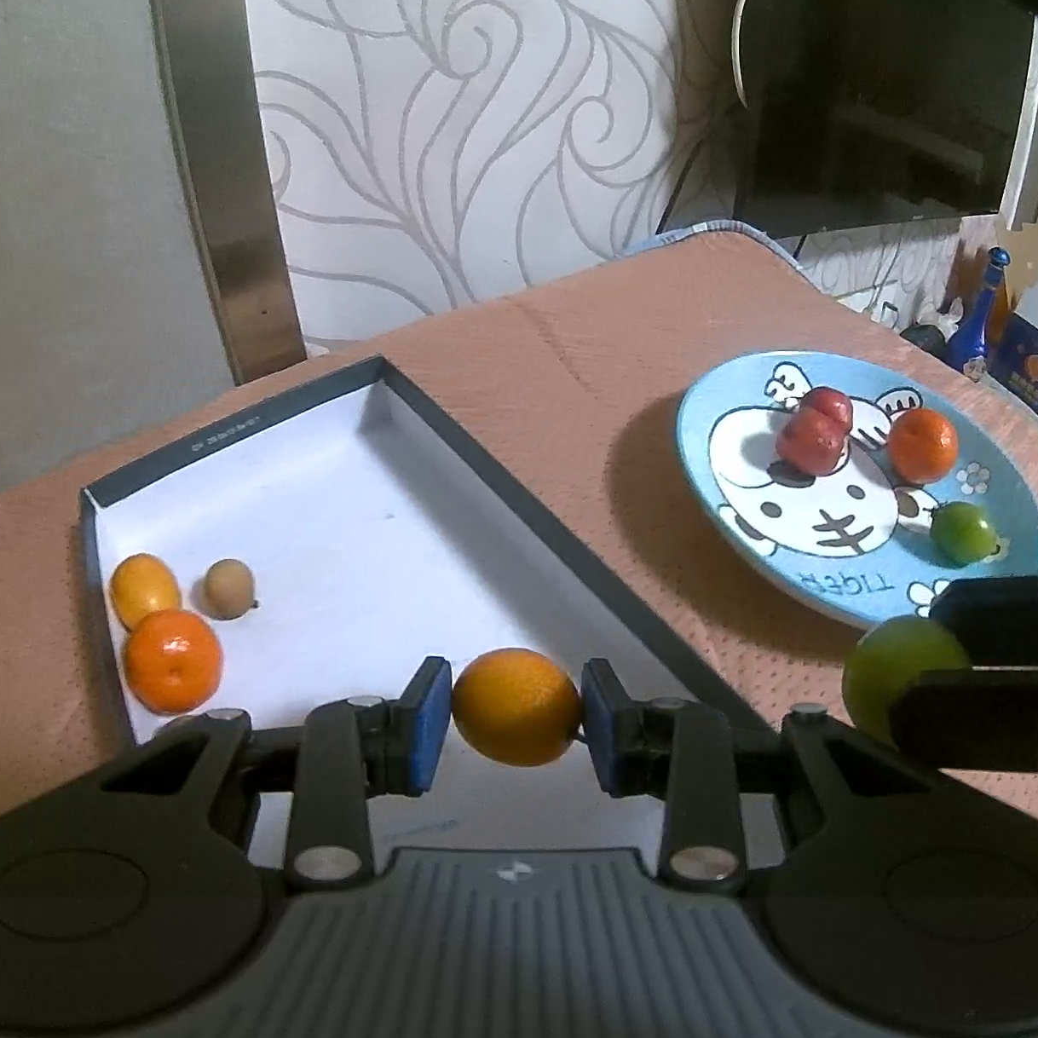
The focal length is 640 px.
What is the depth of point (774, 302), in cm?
46.8
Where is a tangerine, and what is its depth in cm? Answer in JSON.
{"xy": [924, 442], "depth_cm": 28.2}
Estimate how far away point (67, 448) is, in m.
0.384
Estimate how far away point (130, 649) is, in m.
0.200
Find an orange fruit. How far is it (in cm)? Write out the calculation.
Location: (516, 707)
Edges: (491, 757), (542, 655)
Size in the image = sqrt((542 - 491)^2 + (757 - 655)^2) = 114 px
True size: about 2.8 cm
Depth = focal length * true size / size in the image = 640 * 2.8 / 114 = 15.7 cm
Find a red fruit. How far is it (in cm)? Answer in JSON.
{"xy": [810, 442], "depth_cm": 29.1}
